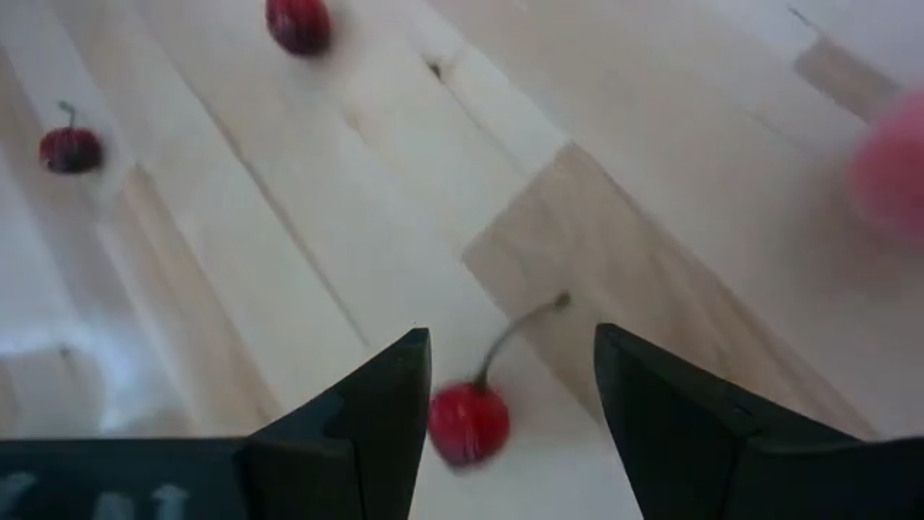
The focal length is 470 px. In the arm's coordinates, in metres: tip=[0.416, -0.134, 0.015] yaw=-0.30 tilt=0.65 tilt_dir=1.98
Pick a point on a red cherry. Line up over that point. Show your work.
Red cherry: at (468, 423)
Where the gripper would land: (536, 343)
Error right in the picture ≈ -0.011 m
Error up in the picture ≈ -0.018 m
Picture right, in the arm's axes = (cos(yaw), sin(yaw)) = (cos(-0.30), sin(-0.30)) = (0.955, -0.296)
Picture up, in the arm's axes = (-sin(yaw), cos(yaw)) = (0.296, 0.955)
Move = error right × picture right + error up × picture up = -0.011 × (0.955, -0.296) + (-0.018) × (0.296, 0.955) = (-0.016, -0.014) m
New position = tip + move = (0.416, -0.134) + (-0.016, -0.014) = (0.400, -0.148) m
Distance to move = √((-0.016)² + (-0.014)²) = 0.021 m
Already lined up (within 0.02 m)? 0.021 ≥ 0.02, so no
